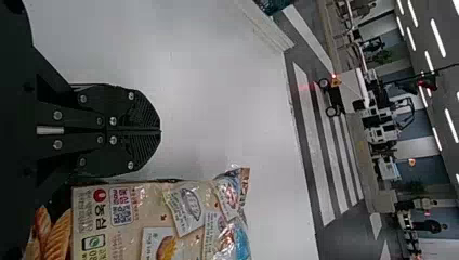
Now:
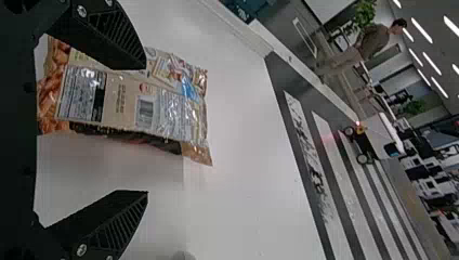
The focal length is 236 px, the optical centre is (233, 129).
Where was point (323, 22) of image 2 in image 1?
out of view
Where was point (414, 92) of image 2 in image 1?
[387, 40]
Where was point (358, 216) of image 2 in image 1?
[319, 165]
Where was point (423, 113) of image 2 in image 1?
[389, 63]
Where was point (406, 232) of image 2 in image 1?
[352, 174]
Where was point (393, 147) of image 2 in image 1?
[360, 104]
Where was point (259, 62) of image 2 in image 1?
[277, 65]
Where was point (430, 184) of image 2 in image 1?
[379, 132]
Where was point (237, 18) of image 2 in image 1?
[262, 12]
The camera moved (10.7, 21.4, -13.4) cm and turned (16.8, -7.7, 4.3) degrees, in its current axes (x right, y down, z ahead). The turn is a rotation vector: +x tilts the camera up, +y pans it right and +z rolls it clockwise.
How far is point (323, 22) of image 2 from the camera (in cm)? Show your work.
Same point in image 1: out of view, so can't triangulate
Depth ≈ 851.4 cm
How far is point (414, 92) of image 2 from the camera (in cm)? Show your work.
Same point in image 1: (387, 40)
Lens distortion: small
Corrected for the turn = (387, 40) rotated by (-16.8, 7.7, -4.3) degrees = (418, 96)
Parallax in x = 418 − 414 = 4 px, too small to triangulate
Depth ≈ 1229.4 cm
